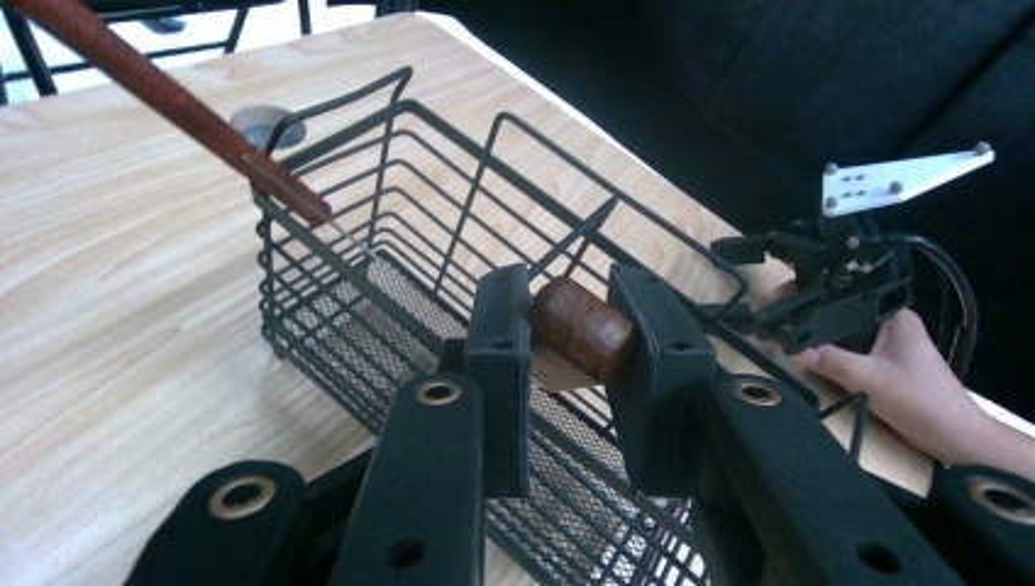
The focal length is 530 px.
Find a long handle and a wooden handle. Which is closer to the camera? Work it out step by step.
Long handle: at (128, 67), depth ≈ 12.5 cm
Wooden handle: at (584, 328), depth ≈ 8.9 cm
Depths: 8.9 < 12.5
Closer to the camera: wooden handle
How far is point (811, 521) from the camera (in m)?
0.05
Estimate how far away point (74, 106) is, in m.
0.33
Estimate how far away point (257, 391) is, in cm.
25.7
